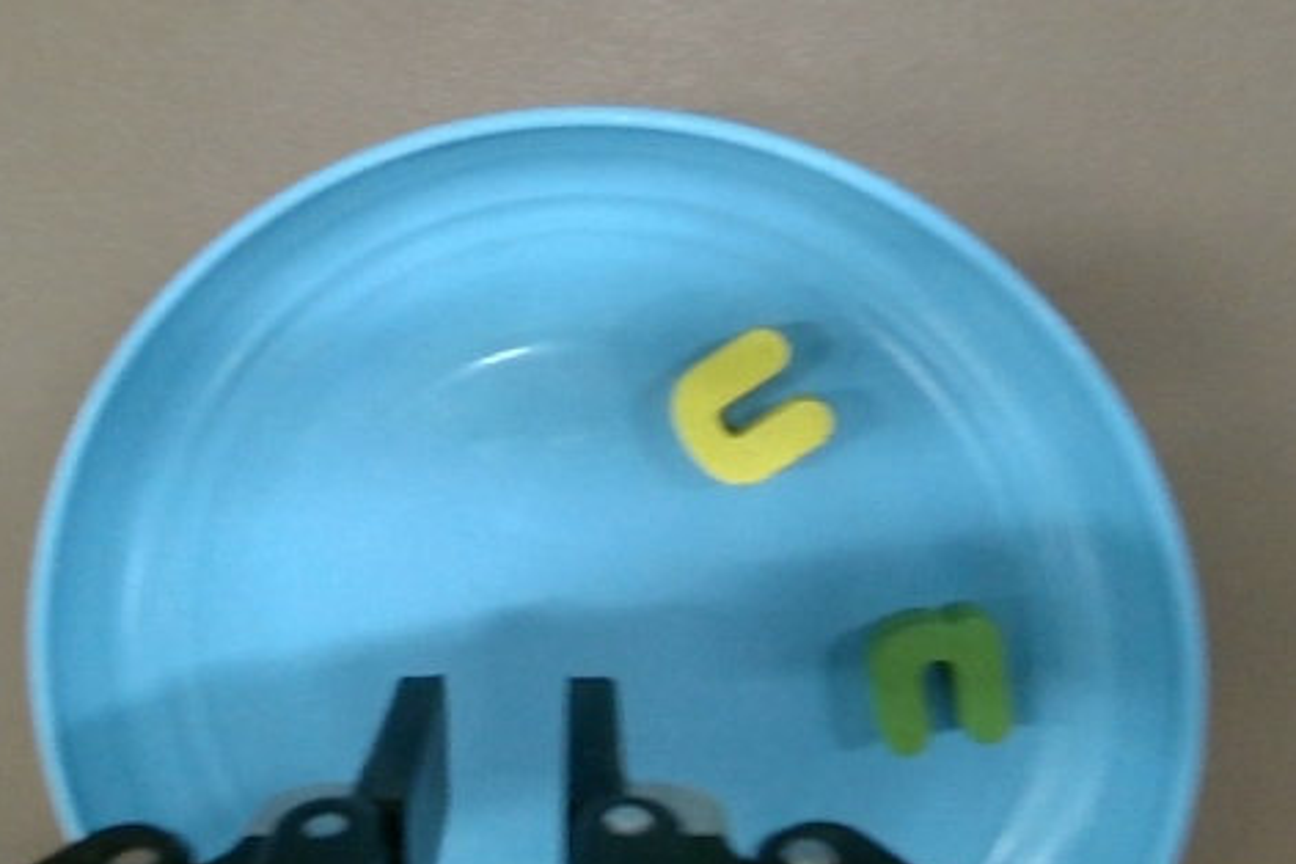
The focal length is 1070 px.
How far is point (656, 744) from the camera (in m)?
0.202
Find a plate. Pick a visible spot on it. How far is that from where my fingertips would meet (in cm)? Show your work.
Where the fingertips would meet: at (503, 740), depth ≈ 16.4 cm
Plate: at (232, 491), depth ≈ 19.9 cm
Ahead = object depth − fingertip depth = 19.9 − 16.4 = 3.5 cm
Right of the fingertips ≈ -5.3 cm
Down from the fingertips ≈ -3.3 cm
Total distance = √(ahead² + right² + down²) = √(3.5² + (-5.3)² + (-3.3)²) = 7.2 cm
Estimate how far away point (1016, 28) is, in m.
0.186
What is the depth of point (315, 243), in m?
0.184
